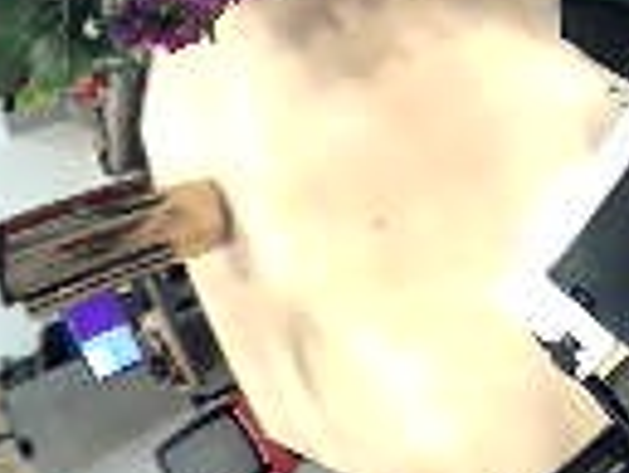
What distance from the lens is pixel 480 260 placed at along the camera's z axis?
0.679 ft

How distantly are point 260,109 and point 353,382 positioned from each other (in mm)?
304

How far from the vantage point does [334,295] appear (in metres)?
0.359

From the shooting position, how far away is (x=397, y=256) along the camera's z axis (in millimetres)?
269

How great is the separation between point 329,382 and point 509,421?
0.817 ft

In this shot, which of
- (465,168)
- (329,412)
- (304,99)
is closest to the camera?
(465,168)

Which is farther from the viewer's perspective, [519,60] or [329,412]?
[329,412]

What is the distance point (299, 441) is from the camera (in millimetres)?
606

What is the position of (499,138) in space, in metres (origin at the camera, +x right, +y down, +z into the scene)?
(0.096, -0.054, 0.177)

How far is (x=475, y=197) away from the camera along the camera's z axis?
0.199 m

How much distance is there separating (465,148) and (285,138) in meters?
0.199

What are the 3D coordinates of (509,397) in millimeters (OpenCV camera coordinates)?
(128, 109, 211)

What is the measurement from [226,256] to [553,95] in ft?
1.706

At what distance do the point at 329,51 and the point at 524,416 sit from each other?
302mm

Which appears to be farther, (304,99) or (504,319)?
(304,99)

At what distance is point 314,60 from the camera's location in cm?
28.8

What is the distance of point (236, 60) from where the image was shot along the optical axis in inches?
15.67

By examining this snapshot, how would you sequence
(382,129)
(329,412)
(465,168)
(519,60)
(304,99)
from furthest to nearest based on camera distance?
(329,412), (304,99), (382,129), (465,168), (519,60)

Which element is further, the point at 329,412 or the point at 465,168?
the point at 329,412

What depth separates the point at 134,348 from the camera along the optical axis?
6.793 feet

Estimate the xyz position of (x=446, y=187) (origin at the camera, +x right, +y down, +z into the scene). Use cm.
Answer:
(7.9, -3.1, 21.5)

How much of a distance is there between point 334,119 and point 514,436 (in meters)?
0.276

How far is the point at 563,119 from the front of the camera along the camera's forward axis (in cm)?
14.6
